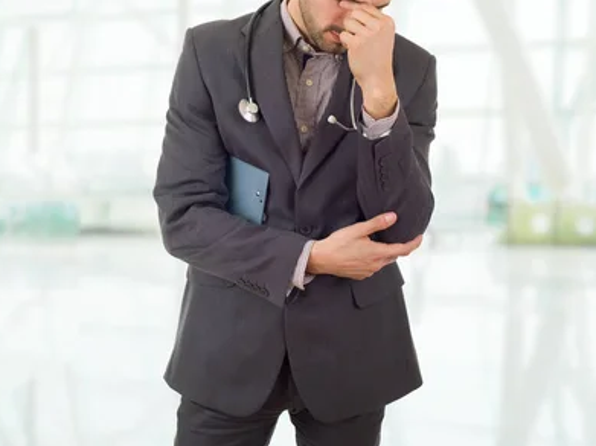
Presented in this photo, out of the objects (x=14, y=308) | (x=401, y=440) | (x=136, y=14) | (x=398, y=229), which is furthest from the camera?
(x=136, y=14)

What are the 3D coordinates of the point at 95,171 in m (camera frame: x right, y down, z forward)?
(-3.85, -0.99, 16.83)

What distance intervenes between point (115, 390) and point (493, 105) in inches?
447

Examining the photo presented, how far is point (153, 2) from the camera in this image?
52.8 ft

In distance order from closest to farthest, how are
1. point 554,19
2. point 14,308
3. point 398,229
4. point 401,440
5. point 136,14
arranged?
point 398,229 → point 401,440 → point 14,308 → point 554,19 → point 136,14

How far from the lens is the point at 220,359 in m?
1.36

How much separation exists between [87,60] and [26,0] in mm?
1527

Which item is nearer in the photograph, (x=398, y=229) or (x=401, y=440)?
(x=398, y=229)

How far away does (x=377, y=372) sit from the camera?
4.56 ft

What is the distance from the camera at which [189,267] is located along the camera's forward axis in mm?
1444

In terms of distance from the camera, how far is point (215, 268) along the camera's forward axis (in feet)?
4.33

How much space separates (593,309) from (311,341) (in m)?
5.49

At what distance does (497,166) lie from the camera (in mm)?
14565

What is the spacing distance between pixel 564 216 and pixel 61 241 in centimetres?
813

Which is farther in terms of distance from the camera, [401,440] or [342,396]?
[401,440]

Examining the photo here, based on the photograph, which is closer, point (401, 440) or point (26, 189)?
point (401, 440)

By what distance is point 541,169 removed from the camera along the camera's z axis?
12.4 meters

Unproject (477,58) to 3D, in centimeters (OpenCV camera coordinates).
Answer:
(294, -269, 1426)

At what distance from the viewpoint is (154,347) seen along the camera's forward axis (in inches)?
196

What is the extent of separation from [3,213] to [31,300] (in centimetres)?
928

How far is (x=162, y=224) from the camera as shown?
4.53 feet

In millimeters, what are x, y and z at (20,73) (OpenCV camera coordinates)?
(-5162, -2782, 16451)

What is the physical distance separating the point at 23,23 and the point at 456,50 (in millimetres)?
7967
